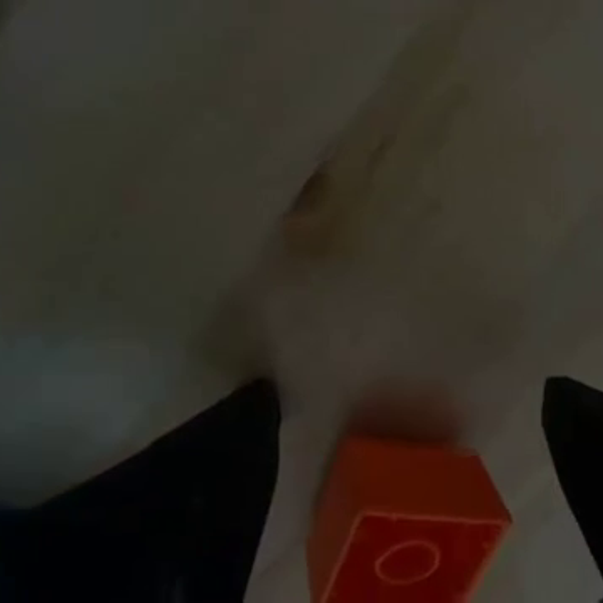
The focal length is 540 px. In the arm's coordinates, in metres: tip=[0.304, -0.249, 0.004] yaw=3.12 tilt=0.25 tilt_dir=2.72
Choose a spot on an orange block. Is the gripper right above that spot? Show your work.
Orange block: at (406, 523)
Where the gripper would land: (410, 388)
Offset right in the image ~ -0.005 m
Offset up in the image ~ -0.019 m
Image right, in the arm's axes = (cos(yaw), sin(yaw)) = (cos(3.12), sin(3.12)) = (-1.000, 0.022)
Image up, in the arm's axes = (-sin(yaw), cos(yaw)) = (-0.022, -1.000)
Move = offset right * image right + offset up * image up = -0.005 * (-1.000, 0.022) + (-0.019) * (-0.022, -1.000) = (0.005, 0.019) m
Goal = tip + move = (0.304, -0.249) + (0.005, 0.019) = (0.309, -0.230) m
Distance to move = sqrt(0.005**2 + 0.019**2) = 0.01965 m
Lined up (within 0.02 m)? 0.01965 < 0.02, so yes
